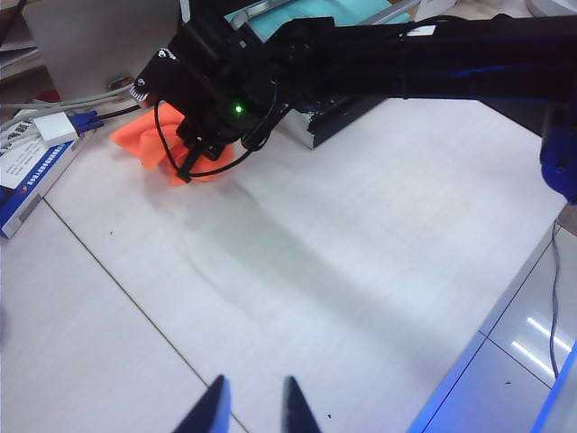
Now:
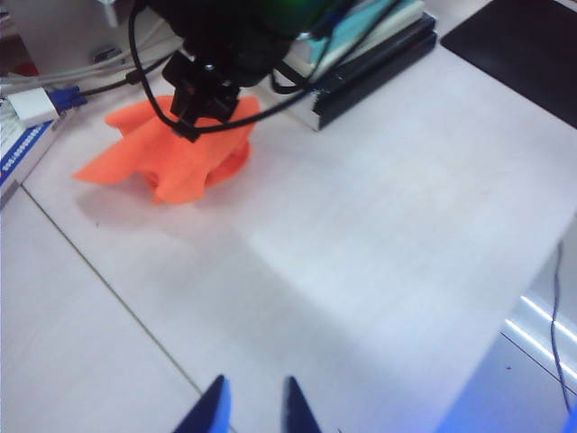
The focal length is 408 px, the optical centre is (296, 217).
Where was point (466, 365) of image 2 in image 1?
[448, 359]
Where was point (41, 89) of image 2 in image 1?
[63, 113]
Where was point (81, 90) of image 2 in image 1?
[98, 114]
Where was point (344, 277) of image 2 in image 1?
[336, 279]
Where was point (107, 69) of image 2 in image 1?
[121, 96]
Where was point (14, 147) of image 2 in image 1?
[38, 164]
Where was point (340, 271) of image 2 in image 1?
[332, 275]
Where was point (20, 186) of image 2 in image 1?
[42, 199]
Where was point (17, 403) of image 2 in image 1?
[37, 391]
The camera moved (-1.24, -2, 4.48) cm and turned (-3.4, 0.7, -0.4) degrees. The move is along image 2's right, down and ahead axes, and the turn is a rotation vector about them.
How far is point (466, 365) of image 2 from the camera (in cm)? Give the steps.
Match in image 1: (448, 359)
Lens distortion: small
Without the rotation = (448, 359) rotated by (3.4, -0.7, 0.4) degrees = (439, 333)
Parallax in y = 333 - 365 = -32 px
Pixels from centre = 333 - 217 = 116 px
Depth = (focal length * move down - pixels from centre * move ahead) / parallax = (408 * (-2) - 116 * 4.48) / (-32) = (-816 - 519.68) / (-32) = -1335.68 / (-32) = 41.7 cm
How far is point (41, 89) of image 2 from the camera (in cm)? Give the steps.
Match in image 1: (63, 113)
Lens distortion: small
Without the rotation = (63, 113) rotated by (3.4, -0.7, 0.4) degrees = (53, 84)
Parallax in x = 53 - 41 = 12 px
Pixels from centre = 53 - 296 = -243 px
Depth = (focal length * move right - pixels from centre * move ahead) / parallax = (408 * (-1.24) - (-243) * 4.48) / 12 = (-505.92 - (-1088.64)) / 12 = 582.72 / 12 = 48.6 cm
